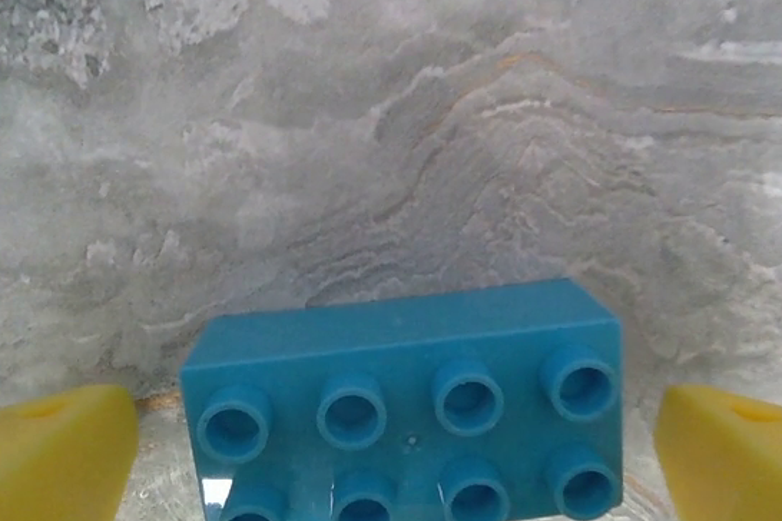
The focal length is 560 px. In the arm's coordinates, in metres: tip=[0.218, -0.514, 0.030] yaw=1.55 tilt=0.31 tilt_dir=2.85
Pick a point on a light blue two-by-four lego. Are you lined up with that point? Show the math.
Light blue two-by-four lego: at (355, 425)
Where the gripper would land: (394, 416)
Gap right in the image: about -0.006 m
Gap up in the image: about 0.006 m
Image right, in the arm's axes = (cos(yaw), sin(yaw)) = (cos(1.55), sin(1.55)) = (0.021, 1.000)
Image up, in the arm's axes = (-sin(yaw), cos(yaw)) = (-1.000, 0.021)
Move = gap right * image right + gap up * image up = -0.006 * (0.021, 1.000) + 0.006 * (-1.000, 0.021) = (-0.006, -0.006) m
Target = tip + move = (0.218, -0.514) + (-0.006, -0.006) = (0.212, -0.520) m
Distance to move = sqrt((-0.006)^2 + (-0.006)^2) = 0.008 m
Lined up (within 0.02 m)? 0.008 < 0.02, so yes
